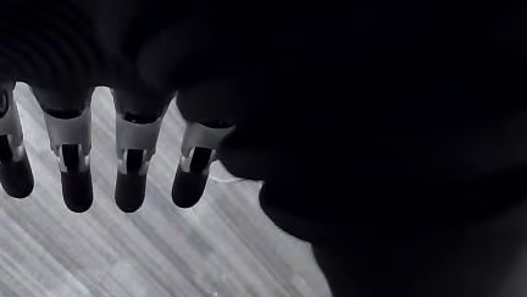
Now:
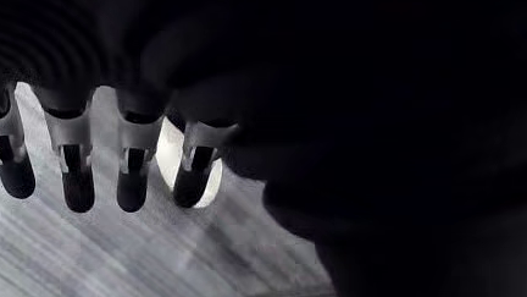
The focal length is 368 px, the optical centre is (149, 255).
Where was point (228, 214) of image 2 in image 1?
[192, 246]
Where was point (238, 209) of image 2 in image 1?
[203, 239]
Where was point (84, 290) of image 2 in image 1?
out of view
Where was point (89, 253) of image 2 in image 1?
[51, 271]
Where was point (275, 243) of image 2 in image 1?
[236, 275]
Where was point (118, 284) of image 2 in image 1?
out of view
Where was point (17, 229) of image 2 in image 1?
out of view
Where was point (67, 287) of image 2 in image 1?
out of view
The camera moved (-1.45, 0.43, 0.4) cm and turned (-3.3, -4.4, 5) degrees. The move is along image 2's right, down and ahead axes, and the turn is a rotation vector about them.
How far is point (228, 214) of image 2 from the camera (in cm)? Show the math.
Same point in image 1: (192, 246)
Lens distortion: small
Corrected for the turn = (192, 246) rotated by (3.3, 4.4, -5) degrees = (219, 219)
Shift in x = 219 - 228 = -9 px, too small to triangulate
Depth by eye: about 75.8 cm
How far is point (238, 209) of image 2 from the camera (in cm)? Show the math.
Same point in image 1: (203, 239)
Lens distortion: small
Corrected for the turn = (203, 239) rotated by (3.3, 4.4, -5) degrees = (230, 211)
Shift in x = 230 - 238 = -8 px, too small to triangulate
Depth by eye: about 76.9 cm
